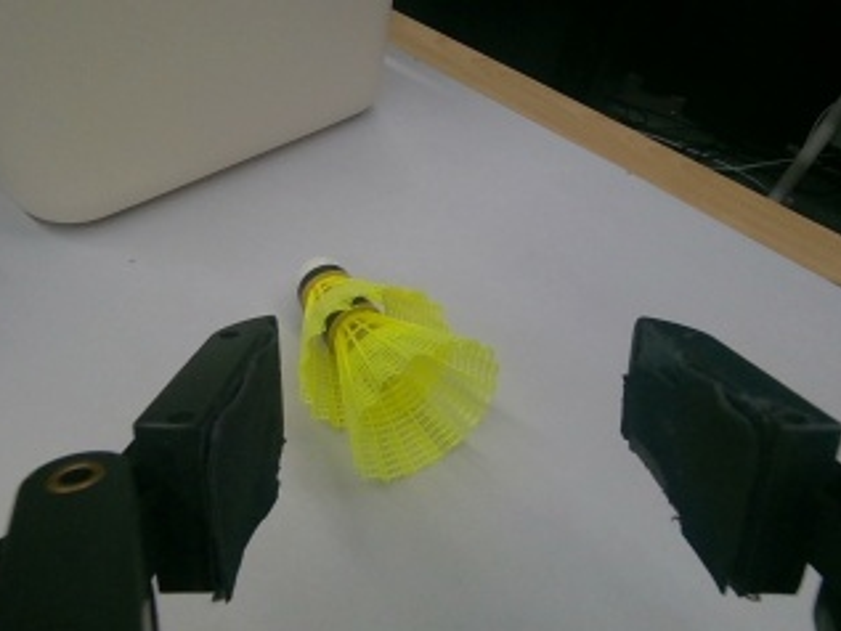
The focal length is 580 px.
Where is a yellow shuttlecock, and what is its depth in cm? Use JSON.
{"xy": [383, 345], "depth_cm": 21.0}
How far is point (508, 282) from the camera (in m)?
0.309
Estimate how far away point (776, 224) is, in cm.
40.7
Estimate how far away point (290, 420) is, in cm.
23.7
